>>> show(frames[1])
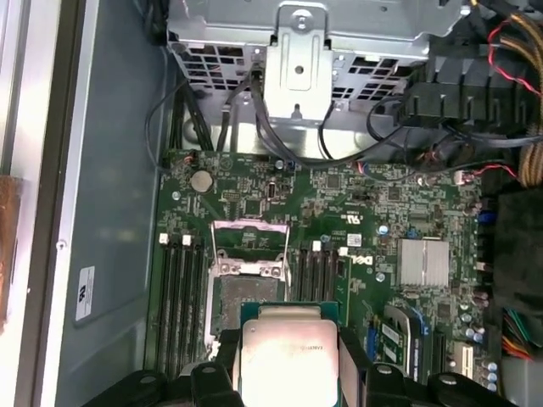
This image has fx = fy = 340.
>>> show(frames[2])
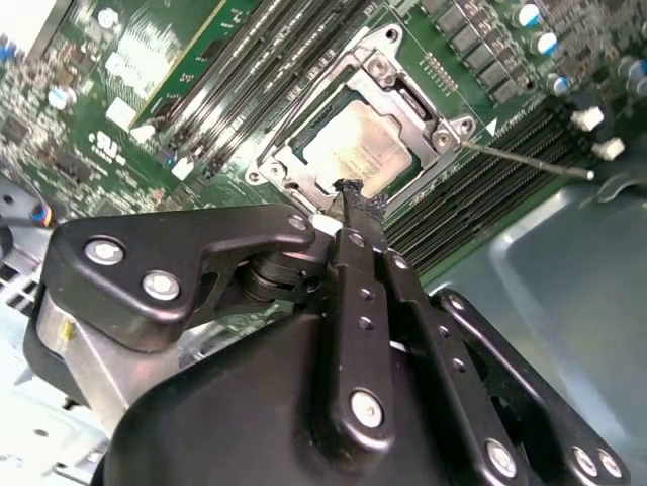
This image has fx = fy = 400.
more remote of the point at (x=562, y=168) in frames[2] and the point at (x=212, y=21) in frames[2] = The point at (x=562, y=168) in frames[2].
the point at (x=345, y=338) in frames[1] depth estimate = 14 cm.
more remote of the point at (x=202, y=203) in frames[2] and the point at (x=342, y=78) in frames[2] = The point at (x=202, y=203) in frames[2].
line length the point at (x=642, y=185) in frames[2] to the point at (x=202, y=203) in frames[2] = 21 cm.
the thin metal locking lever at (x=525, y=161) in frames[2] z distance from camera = 20 cm.
